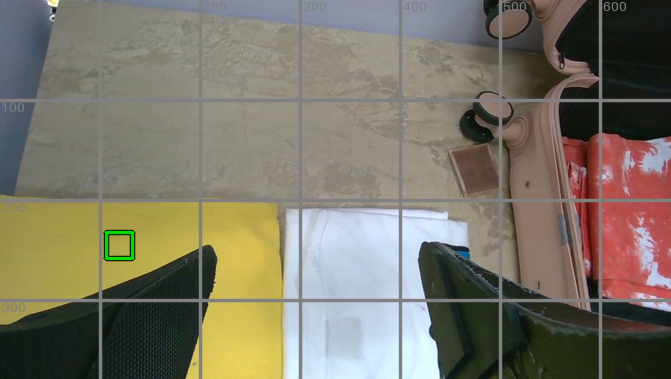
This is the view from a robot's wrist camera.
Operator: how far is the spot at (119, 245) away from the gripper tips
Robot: 27.8 cm
